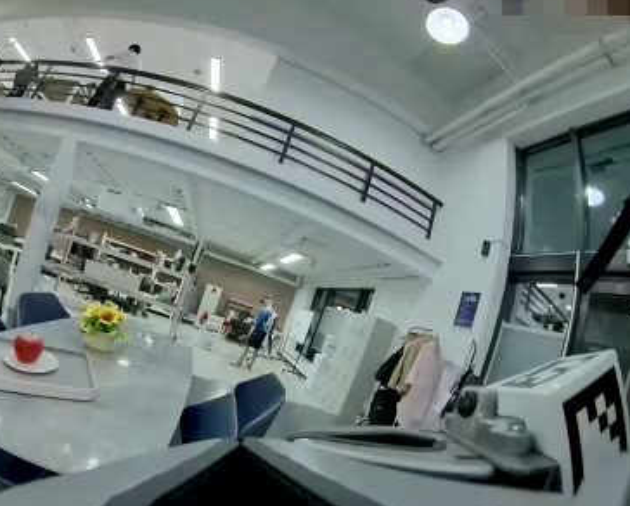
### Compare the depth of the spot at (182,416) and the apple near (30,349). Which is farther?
spot at (182,416)

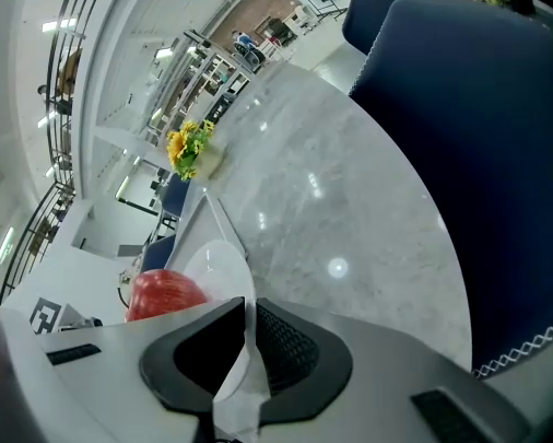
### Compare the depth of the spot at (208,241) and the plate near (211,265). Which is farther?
spot at (208,241)

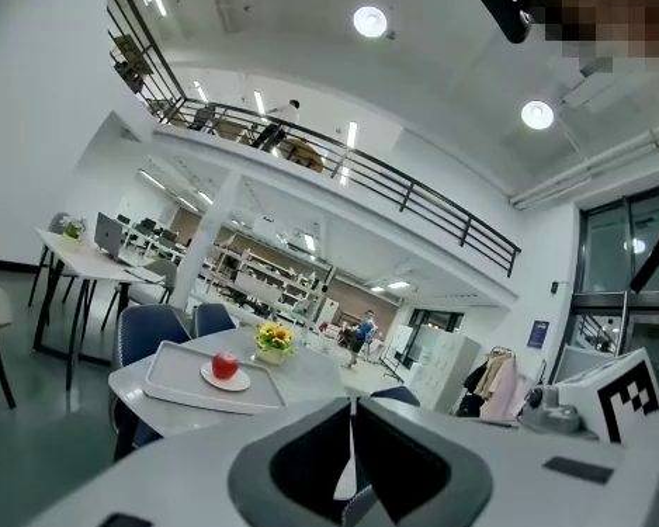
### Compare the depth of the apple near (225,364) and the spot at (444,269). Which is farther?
spot at (444,269)

